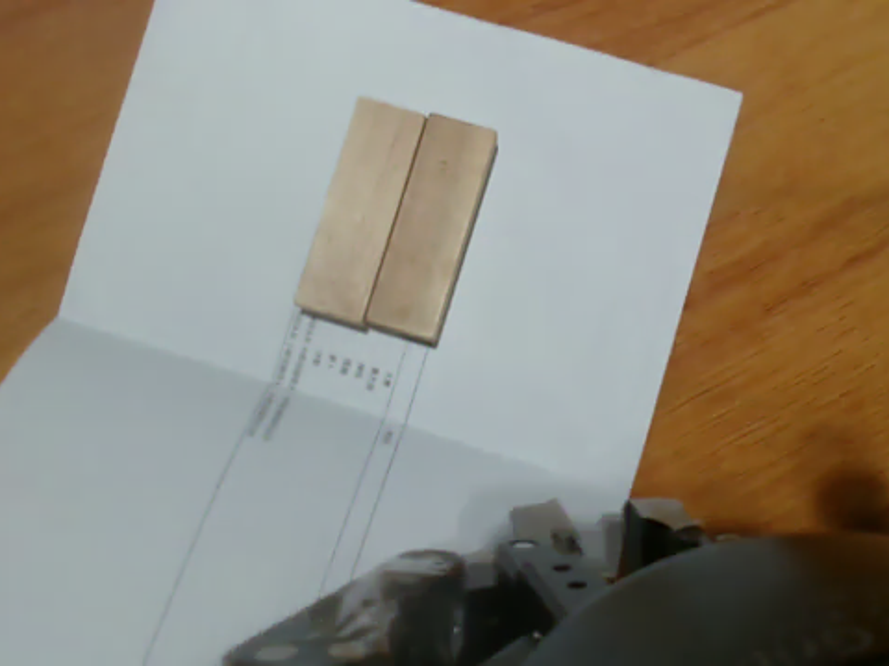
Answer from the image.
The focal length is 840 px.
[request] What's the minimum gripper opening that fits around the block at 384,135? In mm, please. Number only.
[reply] 24
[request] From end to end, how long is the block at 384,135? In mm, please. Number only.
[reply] 75
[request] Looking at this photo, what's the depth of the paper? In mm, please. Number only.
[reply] 292
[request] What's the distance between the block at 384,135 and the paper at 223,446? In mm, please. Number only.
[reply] 121
